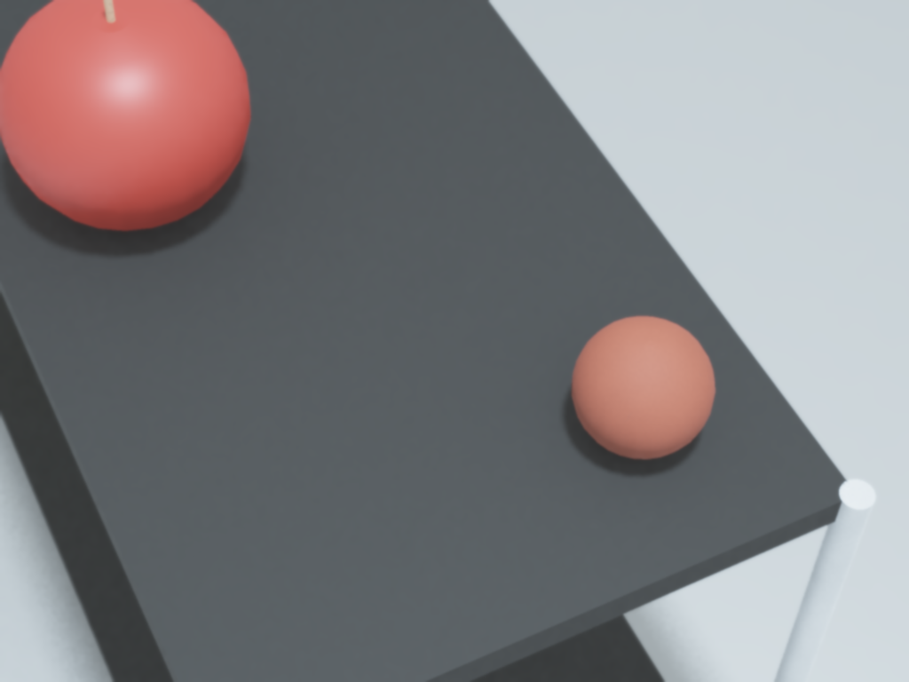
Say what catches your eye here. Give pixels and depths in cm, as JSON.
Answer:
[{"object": "ball", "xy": [643, 387], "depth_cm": 49.0}]

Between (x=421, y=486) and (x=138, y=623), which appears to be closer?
(x=421, y=486)

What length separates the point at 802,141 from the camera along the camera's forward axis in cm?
91.2

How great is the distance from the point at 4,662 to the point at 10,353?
0.483 feet

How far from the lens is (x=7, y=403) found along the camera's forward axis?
786mm

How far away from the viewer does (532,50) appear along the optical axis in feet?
3.11

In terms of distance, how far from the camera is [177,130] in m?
0.52

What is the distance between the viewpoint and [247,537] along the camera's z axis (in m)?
0.50

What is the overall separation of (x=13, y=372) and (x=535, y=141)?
12.09 inches

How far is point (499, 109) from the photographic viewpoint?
0.60 metres

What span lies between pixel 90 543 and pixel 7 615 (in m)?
0.04

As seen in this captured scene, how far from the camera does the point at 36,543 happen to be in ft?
2.48

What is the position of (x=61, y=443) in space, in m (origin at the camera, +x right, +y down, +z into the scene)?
(-0.167, 0.043, 0.774)

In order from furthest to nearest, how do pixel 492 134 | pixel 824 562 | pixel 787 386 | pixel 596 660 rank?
pixel 787 386
pixel 596 660
pixel 492 134
pixel 824 562

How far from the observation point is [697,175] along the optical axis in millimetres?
896

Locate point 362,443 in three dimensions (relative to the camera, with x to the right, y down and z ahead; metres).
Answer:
(-0.026, 0.029, 0.520)

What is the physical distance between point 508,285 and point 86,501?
0.27 metres

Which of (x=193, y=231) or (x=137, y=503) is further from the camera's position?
(x=193, y=231)
